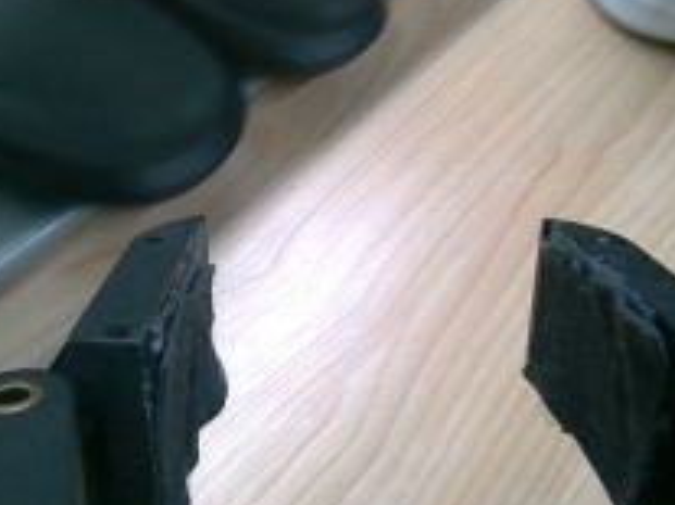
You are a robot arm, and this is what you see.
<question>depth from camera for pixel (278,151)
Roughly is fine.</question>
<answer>28 cm from the camera.</answer>
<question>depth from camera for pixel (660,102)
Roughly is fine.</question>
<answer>35 cm from the camera.</answer>
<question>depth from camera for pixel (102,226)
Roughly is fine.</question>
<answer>25 cm from the camera.</answer>
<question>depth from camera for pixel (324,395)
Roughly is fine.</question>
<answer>23 cm from the camera.</answer>
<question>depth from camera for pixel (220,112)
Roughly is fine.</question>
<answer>24 cm from the camera.</answer>
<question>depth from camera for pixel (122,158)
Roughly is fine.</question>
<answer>22 cm from the camera.</answer>
